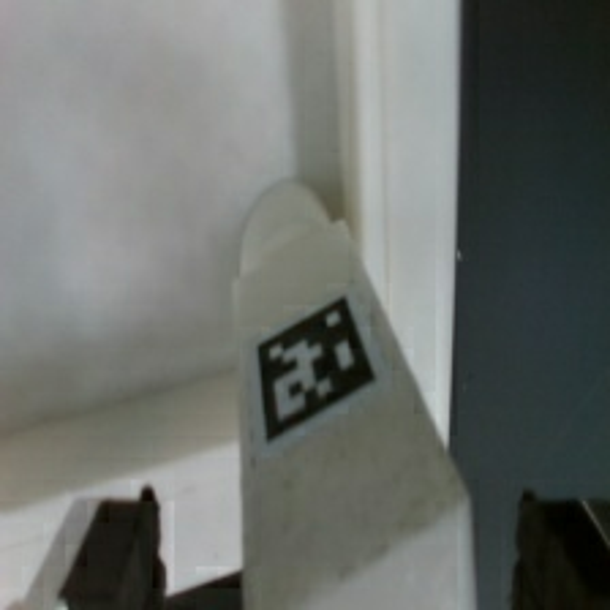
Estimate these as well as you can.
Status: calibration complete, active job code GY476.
Prompt: At what distance from the camera does the leg at (333, 409) appear? Use a full sentence.
Response: Measured from the camera, the leg at (333, 409) is 7.4 cm away.

Prompt: Which is nearer in depth, the spot at (91, 93) or the spot at (573, 249)? Use a full sentence.
Response: Between the spot at (91, 93) and the spot at (573, 249), the one closer to the camera is the spot at (91, 93).

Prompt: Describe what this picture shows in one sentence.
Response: A long off-white piece with a black-and-white square tag lies between dark fingertips, with pale surfaces behind it and a dark area on the right.

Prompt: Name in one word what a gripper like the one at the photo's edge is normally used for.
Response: Grasping

Prompt: Give the 3D distance separating the spot at (573, 249) and the leg at (333, 409). Use a full sentence.
Response: The distance from the spot at (573, 249) to the leg at (333, 409) is 13.8 cm.

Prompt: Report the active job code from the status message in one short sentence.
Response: The active job code is GY476.

Prompt: Compared to the spot at (93, 339), how much farther from the lens is the spot at (535, 412)? Use a full sentence.
Response: Depth-wise, the spot at (535, 412) exceeds the spot at (93, 339) by 4.5 cm.

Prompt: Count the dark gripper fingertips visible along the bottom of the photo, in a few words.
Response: Two fingertips

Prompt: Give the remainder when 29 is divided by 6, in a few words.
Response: The remainder is 5

